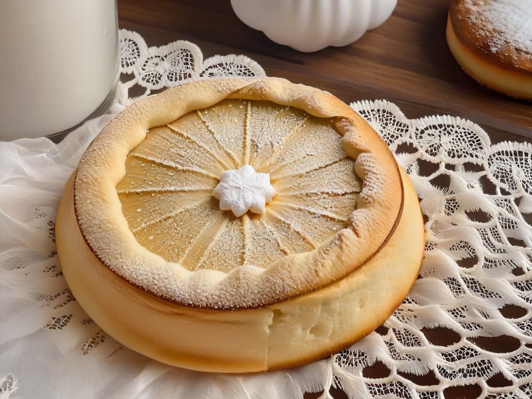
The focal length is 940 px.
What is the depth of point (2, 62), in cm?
52.8
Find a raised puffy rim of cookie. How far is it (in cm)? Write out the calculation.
Location: (247, 277)
Opposite edges: (76, 202), (401, 200)
Size in the image = √((401 − 76)² + (202 − 200)²) = 325 px
Real size ≈ 17.2 cm
Depth = focal length × real size ÷ size in the image = 940 × 17.2 ÷ 325 = 49.7 cm
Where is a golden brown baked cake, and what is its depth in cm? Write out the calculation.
Location: (239, 226)
Opposite edges: (56, 226), (420, 226)
Size in the image = 420 − 56 = 364 px
Real size ≈ 19.4 cm
Depth = focal length × real size ÷ size in the image = 940 × 19.4 ÷ 364 = 50.1 cm
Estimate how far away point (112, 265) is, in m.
0.476
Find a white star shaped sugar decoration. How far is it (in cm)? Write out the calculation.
Location: (244, 191)
Opposite edges: (212, 192), (274, 190)
Size in the image = √((274 − 212)² + (192 − 190)²) = 62 px
Real size ≈ 3.3 cm
Depth = focal length × real size ÷ size in the image = 940 × 3.3 ÷ 62 = 50.0 cm
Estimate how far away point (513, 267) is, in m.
0.525
